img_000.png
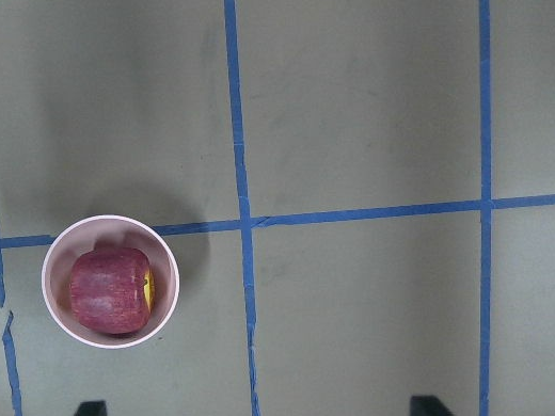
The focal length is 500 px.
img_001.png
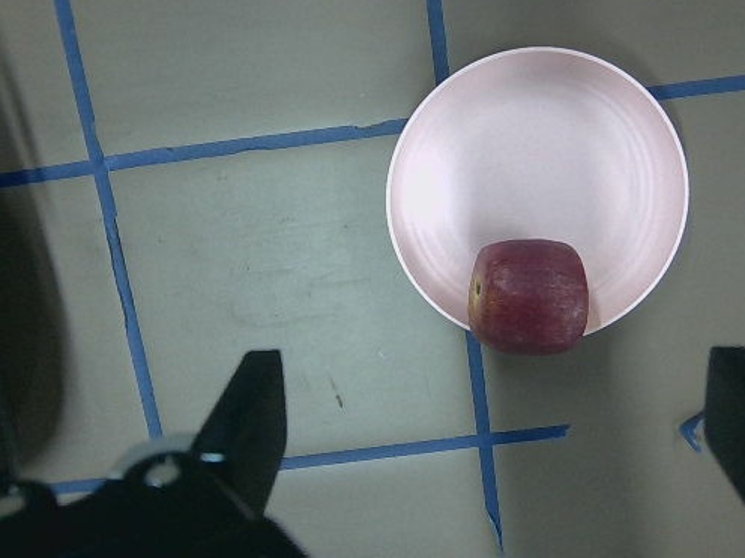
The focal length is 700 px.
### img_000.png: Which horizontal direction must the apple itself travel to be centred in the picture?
right

